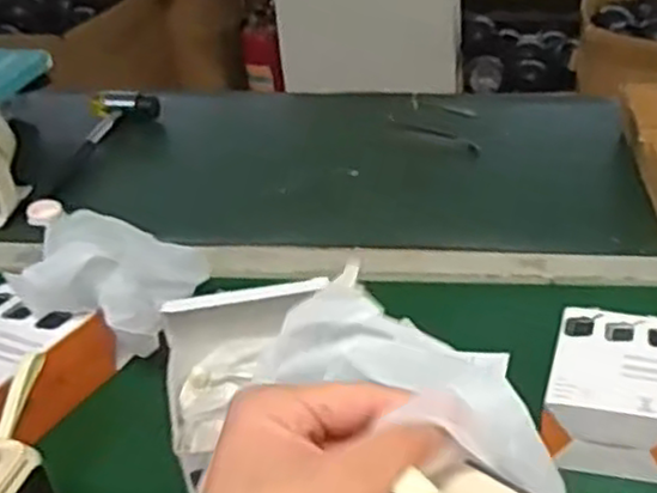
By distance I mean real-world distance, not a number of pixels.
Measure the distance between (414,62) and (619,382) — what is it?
7.089ft

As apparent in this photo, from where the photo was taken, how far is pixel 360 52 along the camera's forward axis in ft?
8.559

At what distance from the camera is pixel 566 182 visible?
1030mm

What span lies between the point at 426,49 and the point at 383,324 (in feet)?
7.749

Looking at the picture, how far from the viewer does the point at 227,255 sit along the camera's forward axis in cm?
86.8

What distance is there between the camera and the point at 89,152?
107.1 centimetres

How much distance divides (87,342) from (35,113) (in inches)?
22.23

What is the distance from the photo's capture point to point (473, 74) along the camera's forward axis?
252.7 cm

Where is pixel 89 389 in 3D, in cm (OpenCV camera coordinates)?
(-18.4, 11.5, 69.1)

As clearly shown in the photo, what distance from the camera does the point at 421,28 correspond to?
2.586 meters

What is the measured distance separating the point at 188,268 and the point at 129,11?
1850mm

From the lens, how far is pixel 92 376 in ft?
2.272

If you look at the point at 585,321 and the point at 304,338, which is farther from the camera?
the point at 585,321

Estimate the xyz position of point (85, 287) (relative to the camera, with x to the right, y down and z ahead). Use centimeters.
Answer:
(-17.8, 3.3, 66.6)

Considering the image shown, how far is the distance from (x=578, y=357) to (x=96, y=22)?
1988 mm

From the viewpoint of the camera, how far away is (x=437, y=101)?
44.72 inches

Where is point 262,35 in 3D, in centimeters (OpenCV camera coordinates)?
(-18.6, -65.0, 269.7)

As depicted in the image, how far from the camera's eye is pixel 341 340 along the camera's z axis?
34.3 cm

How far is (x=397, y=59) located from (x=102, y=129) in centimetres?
161.8
